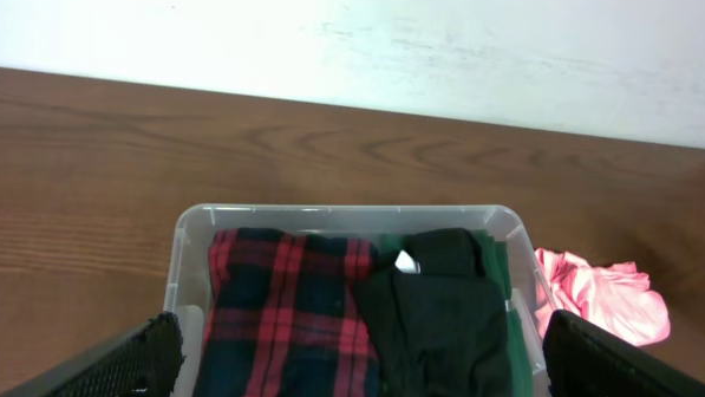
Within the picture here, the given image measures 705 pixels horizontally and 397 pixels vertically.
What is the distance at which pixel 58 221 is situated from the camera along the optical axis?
0.490 metres

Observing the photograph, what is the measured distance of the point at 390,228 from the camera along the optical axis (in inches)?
17.55

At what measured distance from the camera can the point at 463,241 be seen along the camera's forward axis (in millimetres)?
423

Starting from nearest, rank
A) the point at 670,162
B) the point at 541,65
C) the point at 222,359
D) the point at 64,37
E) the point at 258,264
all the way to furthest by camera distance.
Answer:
1. the point at 222,359
2. the point at 258,264
3. the point at 64,37
4. the point at 541,65
5. the point at 670,162

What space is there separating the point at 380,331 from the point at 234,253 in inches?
6.48

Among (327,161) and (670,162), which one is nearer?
(327,161)

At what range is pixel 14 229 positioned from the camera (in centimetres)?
47.4

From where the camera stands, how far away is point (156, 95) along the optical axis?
25.31 inches

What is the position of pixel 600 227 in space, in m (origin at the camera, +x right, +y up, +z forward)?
(0.430, -0.050, 0.657)

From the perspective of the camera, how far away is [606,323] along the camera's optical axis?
0.500 m

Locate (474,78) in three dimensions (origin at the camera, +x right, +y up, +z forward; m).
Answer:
(0.219, 0.216, 0.687)

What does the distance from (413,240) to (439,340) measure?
0.110m

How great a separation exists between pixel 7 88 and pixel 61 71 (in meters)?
0.077

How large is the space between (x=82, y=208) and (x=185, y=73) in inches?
10.80

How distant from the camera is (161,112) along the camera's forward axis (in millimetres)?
623

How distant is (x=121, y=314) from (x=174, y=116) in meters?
0.325

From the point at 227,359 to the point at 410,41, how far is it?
0.531m

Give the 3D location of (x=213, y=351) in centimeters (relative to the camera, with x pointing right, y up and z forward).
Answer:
(-12.0, -13.2, 33.1)

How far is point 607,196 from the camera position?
70.6 centimetres

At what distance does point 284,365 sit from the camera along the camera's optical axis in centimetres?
33.3

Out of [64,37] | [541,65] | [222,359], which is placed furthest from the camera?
[541,65]

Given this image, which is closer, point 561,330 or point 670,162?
point 561,330

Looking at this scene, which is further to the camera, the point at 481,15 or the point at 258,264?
the point at 481,15
